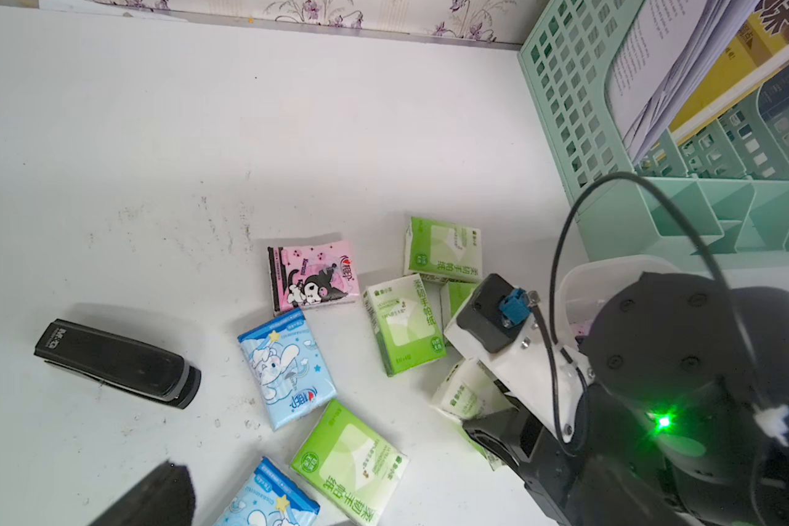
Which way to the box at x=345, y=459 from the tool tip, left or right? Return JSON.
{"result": "left"}
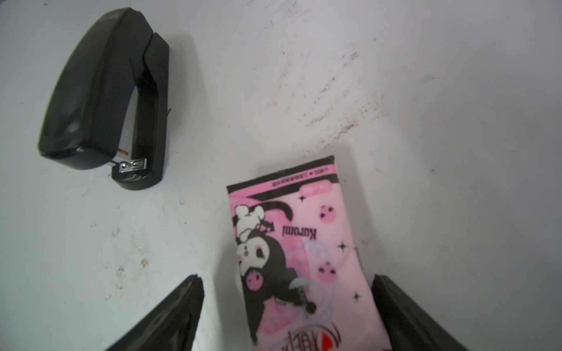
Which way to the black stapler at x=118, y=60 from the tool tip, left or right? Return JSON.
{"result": "left"}
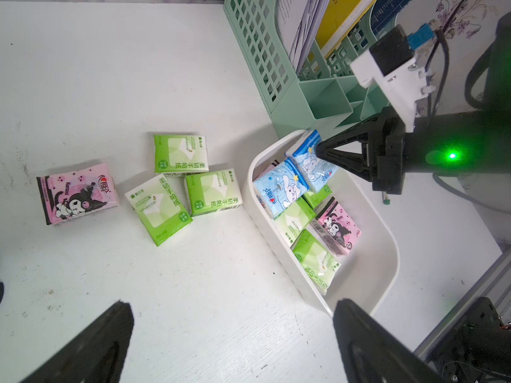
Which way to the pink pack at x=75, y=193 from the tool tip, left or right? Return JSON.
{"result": "left"}
